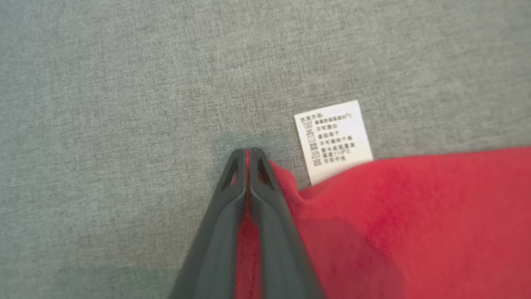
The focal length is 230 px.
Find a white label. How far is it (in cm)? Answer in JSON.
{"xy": [330, 127], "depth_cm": 9.1}
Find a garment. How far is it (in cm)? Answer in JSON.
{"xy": [422, 226], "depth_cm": 8.4}
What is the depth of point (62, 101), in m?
0.10
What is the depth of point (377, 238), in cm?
8.5
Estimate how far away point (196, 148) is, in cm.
9.6
